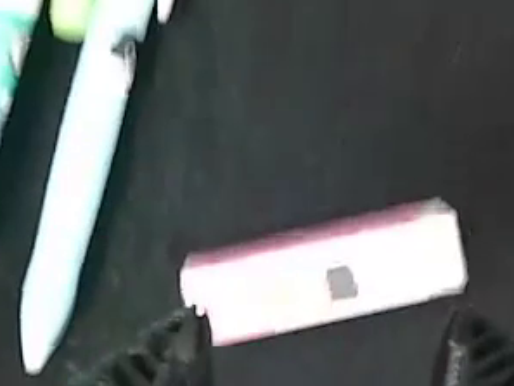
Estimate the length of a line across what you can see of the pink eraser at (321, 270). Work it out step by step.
Physical span ≈ 2.0 cm
Edge pixels: (312, 230), (333, 323)
Apparent span = √((333 − 312)² + (323 − 230)²) = 95 px
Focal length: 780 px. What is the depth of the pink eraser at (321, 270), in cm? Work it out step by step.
Distance from the camera = focal length × physical span ÷ apparent span = 780 × 2.0 ÷ 95 = 16.4 cm
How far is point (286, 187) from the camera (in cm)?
17.2
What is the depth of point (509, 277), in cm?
17.6
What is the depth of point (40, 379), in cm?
18.2
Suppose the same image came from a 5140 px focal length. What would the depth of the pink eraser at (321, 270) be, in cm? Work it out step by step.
Distance from the camera = focal length × physical span ÷ apparent span = 5140 × 2.0 ÷ 95 = 108.2 cm
